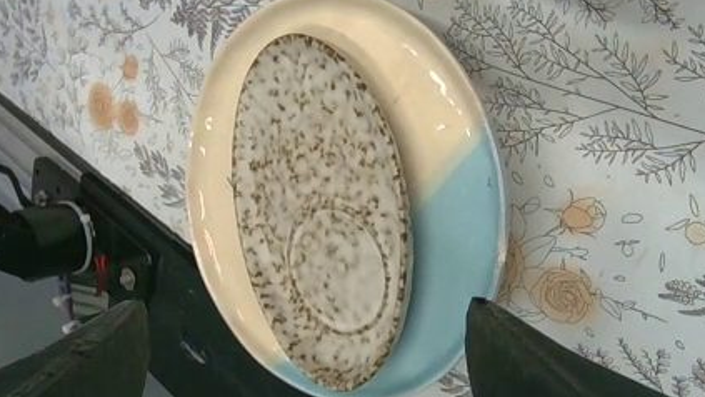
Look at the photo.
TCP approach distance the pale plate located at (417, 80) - 0.15 m
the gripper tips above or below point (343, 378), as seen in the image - above
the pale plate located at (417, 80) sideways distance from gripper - 0.05 m to the right
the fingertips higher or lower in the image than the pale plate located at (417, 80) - lower
